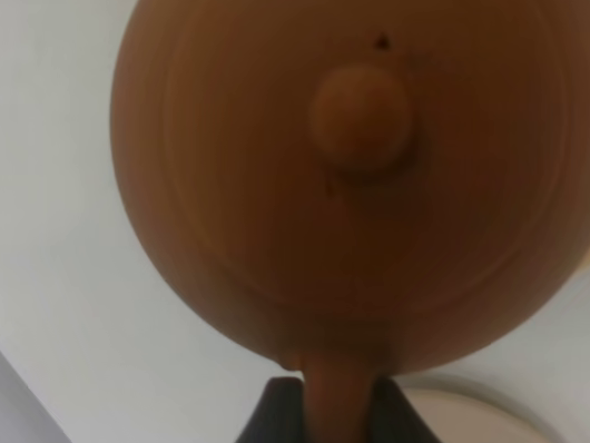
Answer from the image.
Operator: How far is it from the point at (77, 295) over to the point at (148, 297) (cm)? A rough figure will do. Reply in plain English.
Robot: A straight line from the point at (77, 295) to the point at (148, 297) would be 3 centimetres long.
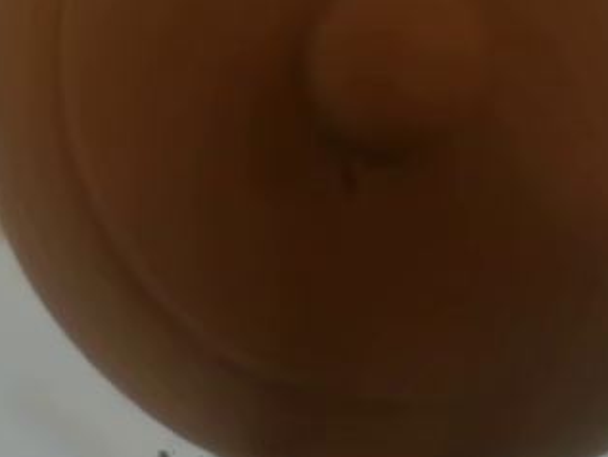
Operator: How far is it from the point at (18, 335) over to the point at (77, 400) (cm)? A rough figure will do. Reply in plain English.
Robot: A straight line from the point at (18, 335) to the point at (77, 400) would be 2 centimetres long.
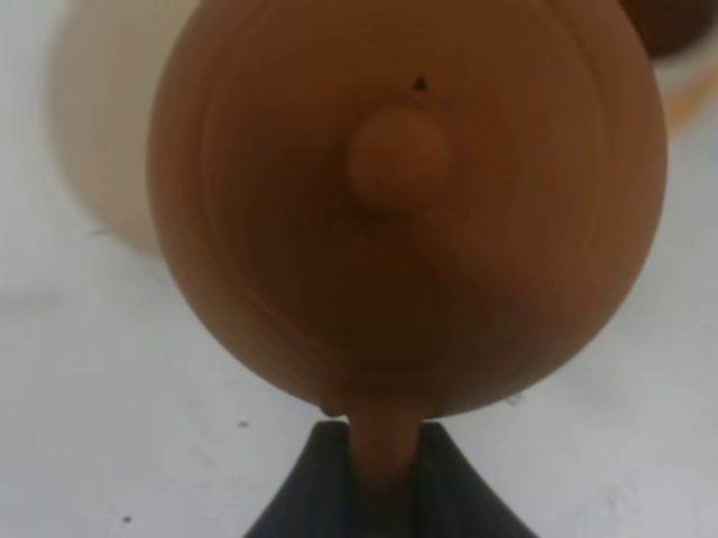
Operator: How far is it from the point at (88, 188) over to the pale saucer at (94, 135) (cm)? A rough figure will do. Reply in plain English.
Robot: A straight line from the point at (88, 188) to the pale saucer at (94, 135) would be 2 centimetres long.
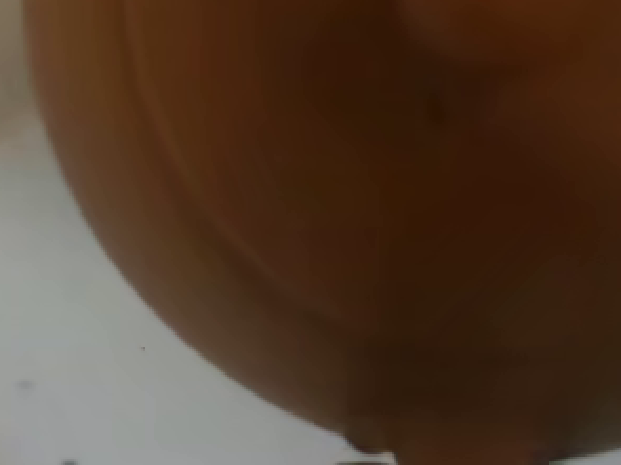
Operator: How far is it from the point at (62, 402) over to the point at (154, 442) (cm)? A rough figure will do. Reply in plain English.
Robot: A straight line from the point at (62, 402) to the point at (154, 442) would be 2 centimetres long.
